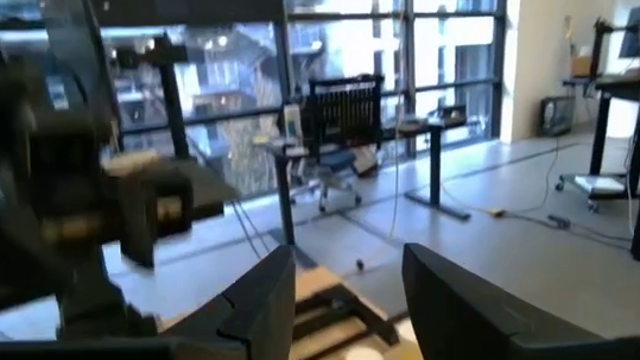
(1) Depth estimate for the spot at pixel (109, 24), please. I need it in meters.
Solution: 2.96 metres
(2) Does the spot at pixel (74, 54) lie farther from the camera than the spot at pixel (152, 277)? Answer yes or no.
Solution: No
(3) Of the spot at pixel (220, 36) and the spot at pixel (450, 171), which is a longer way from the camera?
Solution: The spot at pixel (450, 171)
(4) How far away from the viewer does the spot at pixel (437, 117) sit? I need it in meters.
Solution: 2.84 metres
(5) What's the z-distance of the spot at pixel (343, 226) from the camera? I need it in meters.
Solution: 3.08 metres
